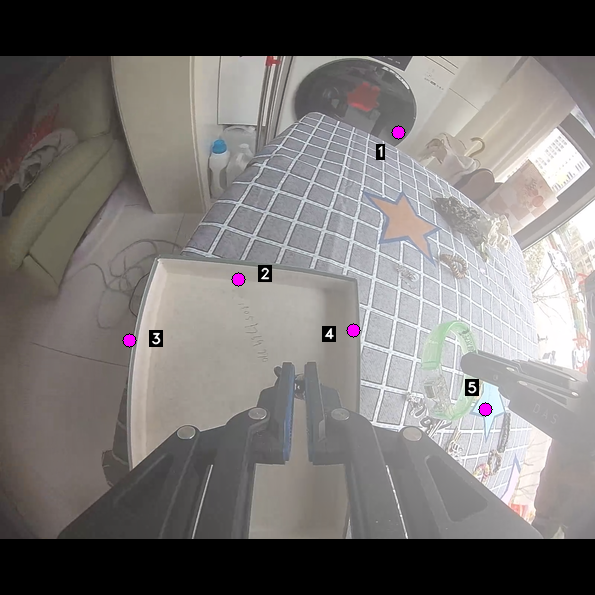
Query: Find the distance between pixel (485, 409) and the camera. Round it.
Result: About 27 cm.
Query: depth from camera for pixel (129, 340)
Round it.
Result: Around 69 cm.
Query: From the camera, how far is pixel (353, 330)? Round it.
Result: It's roughly 23 cm from the lens.
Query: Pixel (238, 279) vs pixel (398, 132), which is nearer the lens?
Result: It's pixel (238, 279).
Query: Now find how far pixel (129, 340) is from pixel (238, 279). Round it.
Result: Roughly 74 cm in a straight line.
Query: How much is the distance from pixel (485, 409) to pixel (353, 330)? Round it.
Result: 30 cm
